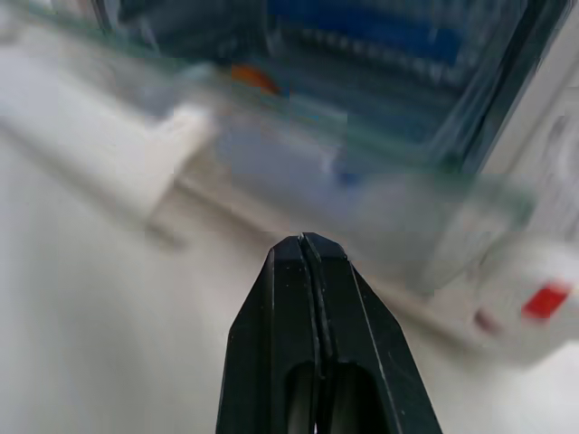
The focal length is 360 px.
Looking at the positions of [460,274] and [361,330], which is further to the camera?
[460,274]

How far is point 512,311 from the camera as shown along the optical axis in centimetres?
14.0

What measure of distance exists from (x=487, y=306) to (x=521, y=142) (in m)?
0.070

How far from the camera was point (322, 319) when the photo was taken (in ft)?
0.206

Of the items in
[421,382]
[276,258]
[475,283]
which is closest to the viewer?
[421,382]

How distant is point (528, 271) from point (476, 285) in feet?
0.074

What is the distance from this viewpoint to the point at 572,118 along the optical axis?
0.345ft

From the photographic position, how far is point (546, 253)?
125mm

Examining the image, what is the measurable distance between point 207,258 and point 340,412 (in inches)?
7.15

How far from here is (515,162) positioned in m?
0.121

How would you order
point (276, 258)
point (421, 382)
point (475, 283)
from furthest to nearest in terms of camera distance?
point (475, 283) > point (276, 258) > point (421, 382)

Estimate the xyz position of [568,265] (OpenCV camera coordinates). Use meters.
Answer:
(0.099, 0.018, 0.123)

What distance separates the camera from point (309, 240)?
0.274 feet

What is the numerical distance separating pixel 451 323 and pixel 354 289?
126 millimetres

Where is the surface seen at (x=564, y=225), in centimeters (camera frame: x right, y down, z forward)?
(9.7, 0.4, 12.2)

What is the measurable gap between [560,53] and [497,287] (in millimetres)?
84

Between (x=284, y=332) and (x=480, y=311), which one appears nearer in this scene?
(x=284, y=332)

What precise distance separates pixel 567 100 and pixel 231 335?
11.4cm

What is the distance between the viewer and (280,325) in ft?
0.201

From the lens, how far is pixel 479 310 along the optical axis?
0.153 metres

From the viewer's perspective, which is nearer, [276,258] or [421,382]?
[421,382]

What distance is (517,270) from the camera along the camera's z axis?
13.1 centimetres

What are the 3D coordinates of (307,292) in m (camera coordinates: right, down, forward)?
(0.004, 0.015, 0.068)
